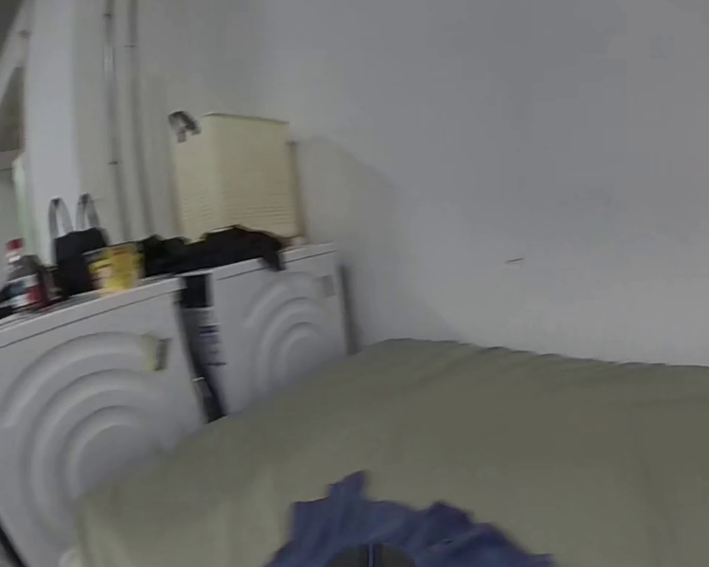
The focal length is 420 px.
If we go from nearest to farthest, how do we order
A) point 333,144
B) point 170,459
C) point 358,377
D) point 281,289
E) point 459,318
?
point 170,459 → point 358,377 → point 281,289 → point 459,318 → point 333,144

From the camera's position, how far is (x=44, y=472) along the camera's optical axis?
2.016ft

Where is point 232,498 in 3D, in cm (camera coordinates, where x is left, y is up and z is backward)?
(20.2, -33.8, -59.1)

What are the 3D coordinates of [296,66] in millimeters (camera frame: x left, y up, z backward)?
(235, 899, -1588)

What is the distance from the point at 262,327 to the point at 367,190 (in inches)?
25.89

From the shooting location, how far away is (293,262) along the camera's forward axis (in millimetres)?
1278

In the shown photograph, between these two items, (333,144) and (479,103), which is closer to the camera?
(479,103)

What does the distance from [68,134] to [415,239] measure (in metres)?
1.513

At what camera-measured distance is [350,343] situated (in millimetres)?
1672

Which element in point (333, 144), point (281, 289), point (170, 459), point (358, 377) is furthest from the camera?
point (333, 144)

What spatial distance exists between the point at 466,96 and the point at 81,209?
49.21 inches

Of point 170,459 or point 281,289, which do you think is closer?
point 170,459

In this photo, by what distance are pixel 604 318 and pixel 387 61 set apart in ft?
3.655

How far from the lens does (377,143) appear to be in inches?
57.19

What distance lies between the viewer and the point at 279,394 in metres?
1.005

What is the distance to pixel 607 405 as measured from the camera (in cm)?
75.2

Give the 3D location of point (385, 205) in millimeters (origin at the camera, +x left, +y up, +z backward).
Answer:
(-106, 280, -1482)

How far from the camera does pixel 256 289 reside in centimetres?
113.9

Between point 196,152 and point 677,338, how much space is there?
161.5 cm

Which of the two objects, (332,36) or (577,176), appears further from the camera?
(332,36)

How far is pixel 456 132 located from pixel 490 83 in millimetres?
197

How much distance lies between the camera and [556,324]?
1193mm

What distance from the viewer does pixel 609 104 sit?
1005 mm
